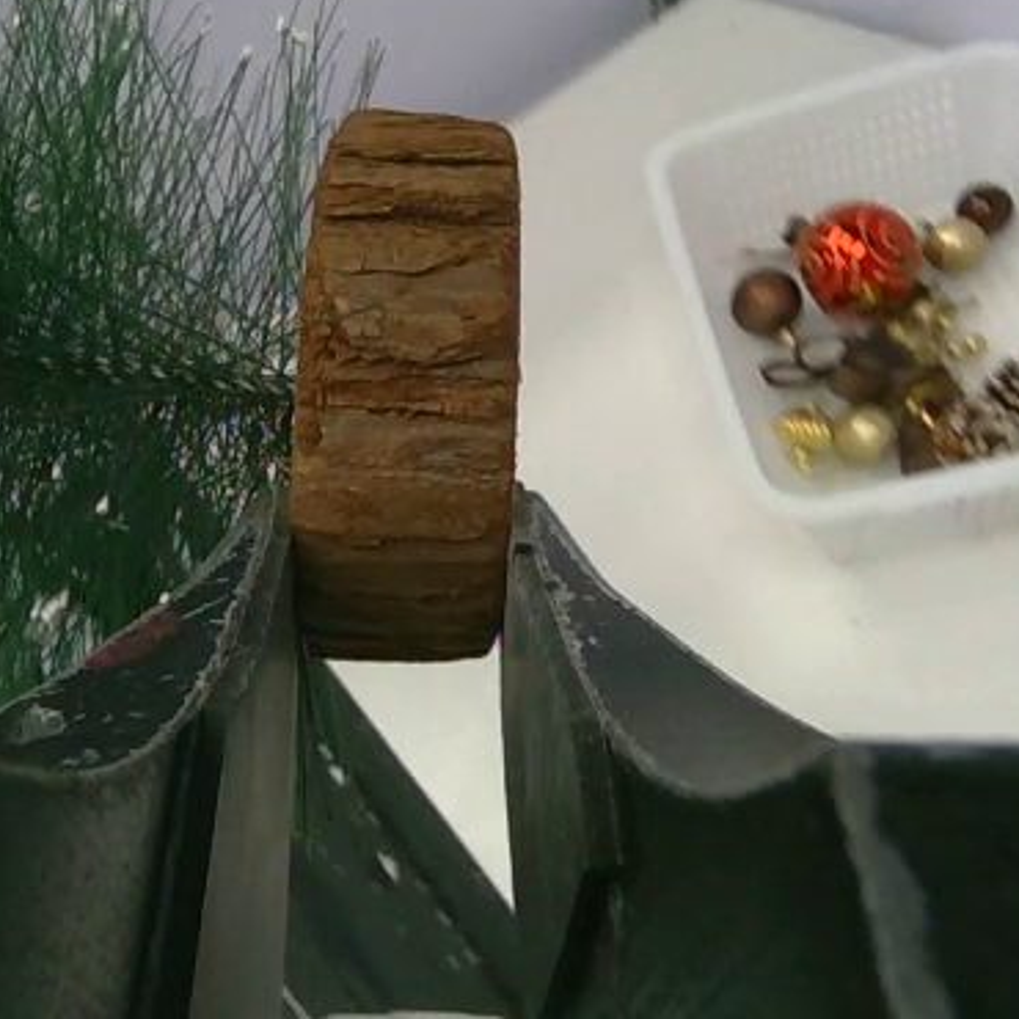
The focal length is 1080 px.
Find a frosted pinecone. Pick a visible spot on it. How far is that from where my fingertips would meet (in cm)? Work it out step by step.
Where the fingertips would meet: pixel (410, 513), depth ~ 14.9 cm
Frosted pinecone: pixel (973, 428), depth ~ 59.3 cm
Ahead = object depth - fingertip depth = 59.3 - 14.9 = 44.4 cm
Right of the fingertips ~ 30.0 cm
Down from the fingertips ~ 1.4 cm
Distance = sqrt(ahead**2 + right**2 + down**2) = sqrt(44.4**2 + 30.0**2 + 1.4**2) = 53.6 cm
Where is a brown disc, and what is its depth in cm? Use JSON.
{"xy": [403, 433], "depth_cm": 12.3}
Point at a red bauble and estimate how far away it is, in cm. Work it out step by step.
Location: (857, 254)
Opposite edges: (803, 274), (915, 242)
Apparent span = sqrt((915 - 803)**2 + (274 - 242)**2) = 116 px
Actual span ~ 7.0 cm
Depth = focal length * actual span / apparent span = 1080 * 7.0 / 116 = 65.2 cm
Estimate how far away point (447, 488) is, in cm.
12.3
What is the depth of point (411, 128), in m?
0.14
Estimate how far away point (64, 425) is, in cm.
16.3
